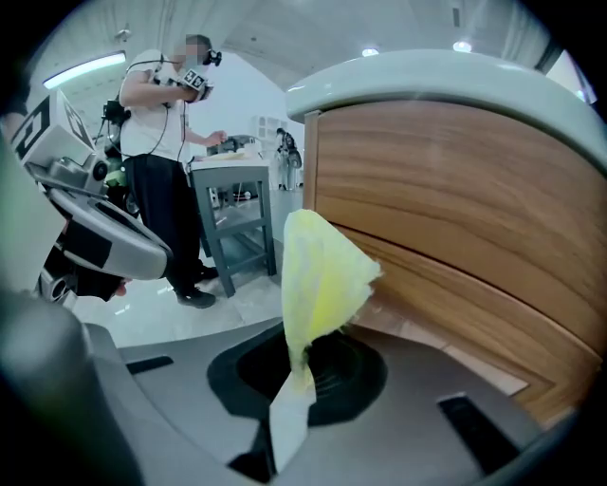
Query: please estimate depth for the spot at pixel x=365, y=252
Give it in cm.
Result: 9 centimeters
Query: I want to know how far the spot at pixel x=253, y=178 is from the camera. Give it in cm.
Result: 70 centimeters
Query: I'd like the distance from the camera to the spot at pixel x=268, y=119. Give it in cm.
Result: 298 centimeters
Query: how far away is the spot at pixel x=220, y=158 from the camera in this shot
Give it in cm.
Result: 55 centimeters
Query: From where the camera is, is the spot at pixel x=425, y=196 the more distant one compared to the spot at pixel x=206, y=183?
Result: No
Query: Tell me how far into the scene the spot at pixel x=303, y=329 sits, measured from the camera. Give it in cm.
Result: 8 centimeters
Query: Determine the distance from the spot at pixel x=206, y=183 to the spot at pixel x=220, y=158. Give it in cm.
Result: 14 centimeters
